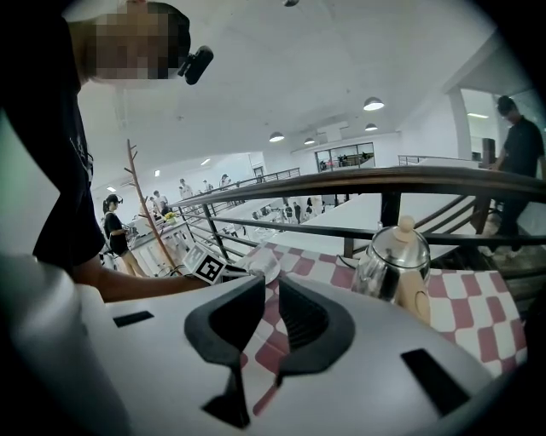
depth reading for the surface at (275,251) (mm) ... 554
depth reading for the surface at (180,117) (mm) ... 2337
depth reading for the surface at (192,125) (mm) ... 2797
depth reading for the surface at (225,272) (mm) ... 331
depth reading for the surface at (169,283) (mm) ... 247
depth reading for the surface at (258,260) (mm) ... 507
estimated depth of the surface at (177,247) (mm) ... 2735
